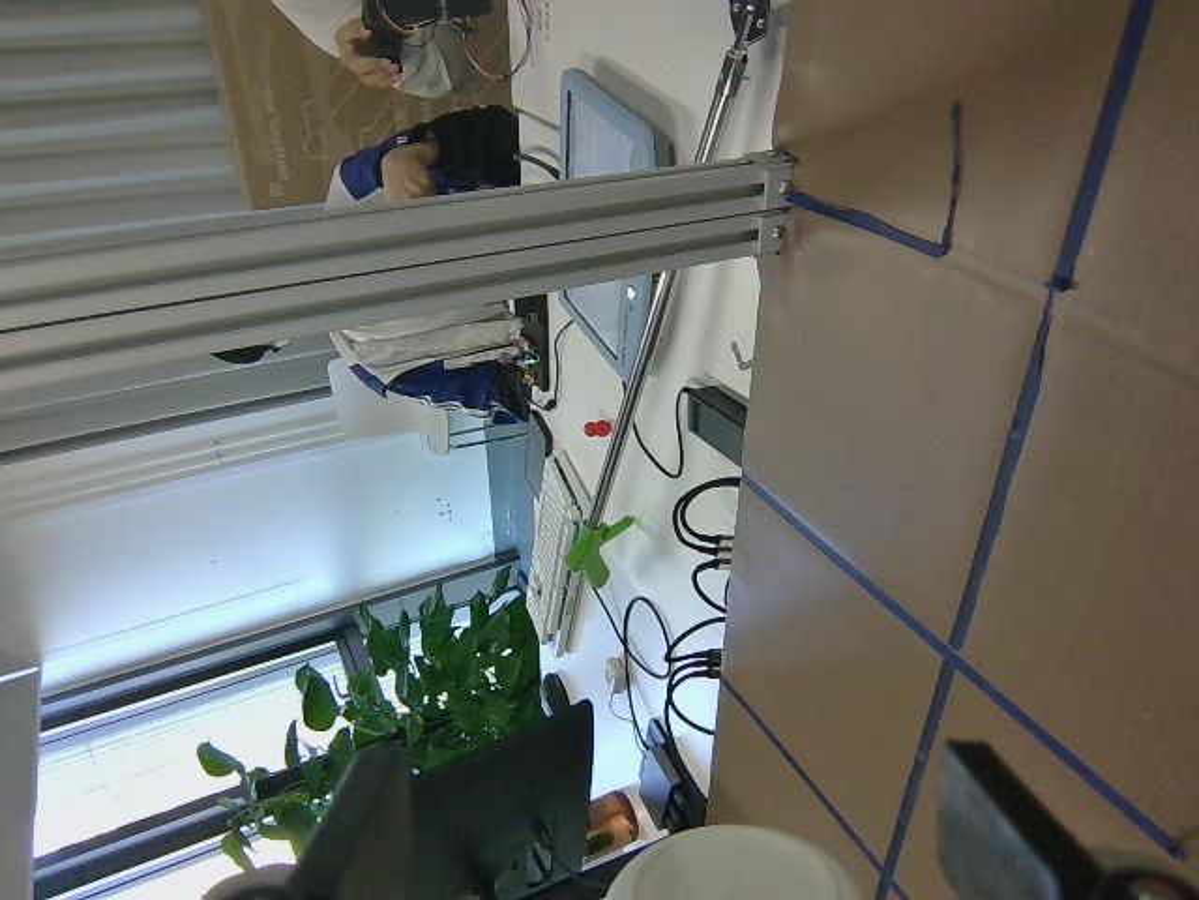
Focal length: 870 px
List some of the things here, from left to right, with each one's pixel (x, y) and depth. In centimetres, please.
1. aluminum extrusion beam: [263, 278]; 45.8 cm
2. black computer monitor: [506, 820]; 107.5 cm
3. white keyboard: [551, 589]; 144.9 cm
4. black power adapter: [669, 794]; 120.1 cm
5. black power adapter: [716, 415]; 84.5 cm

